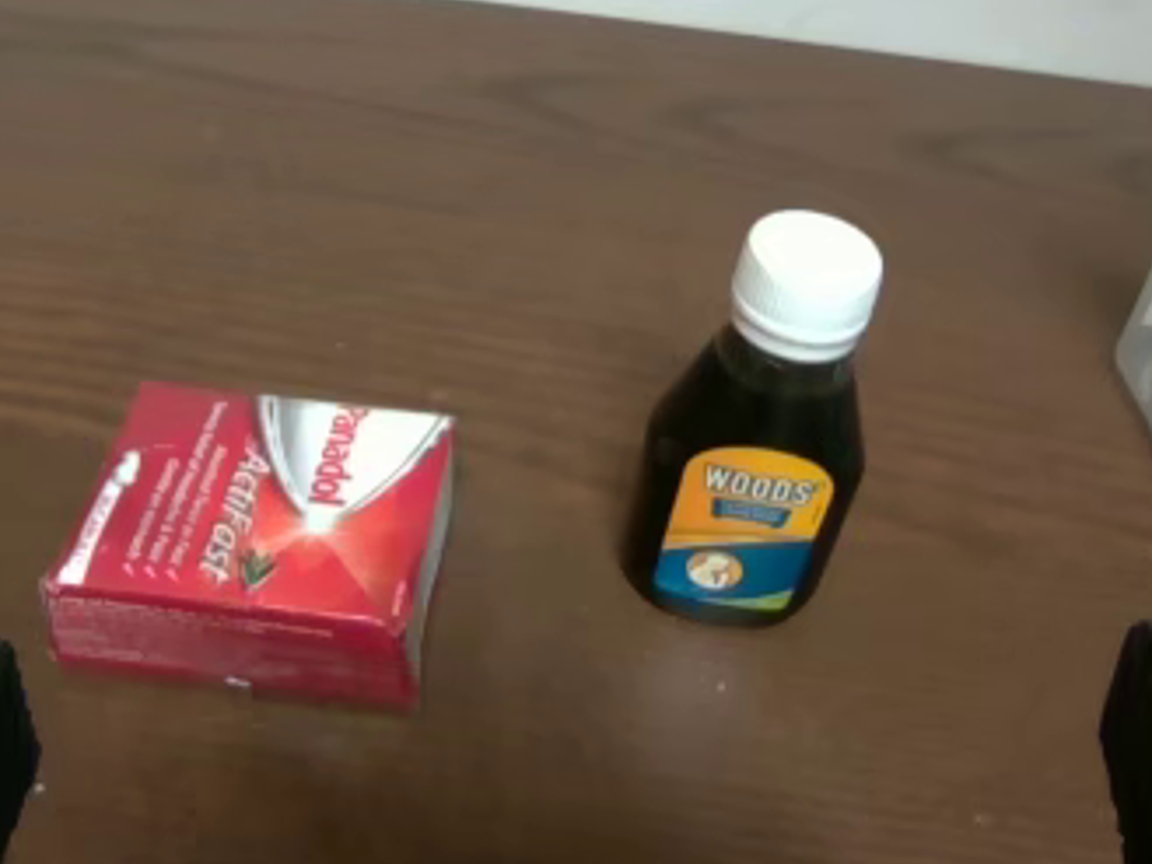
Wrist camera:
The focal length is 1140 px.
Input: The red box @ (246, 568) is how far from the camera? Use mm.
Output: 260 mm
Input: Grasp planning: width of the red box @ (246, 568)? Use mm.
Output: 82 mm
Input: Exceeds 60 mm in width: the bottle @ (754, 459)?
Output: no
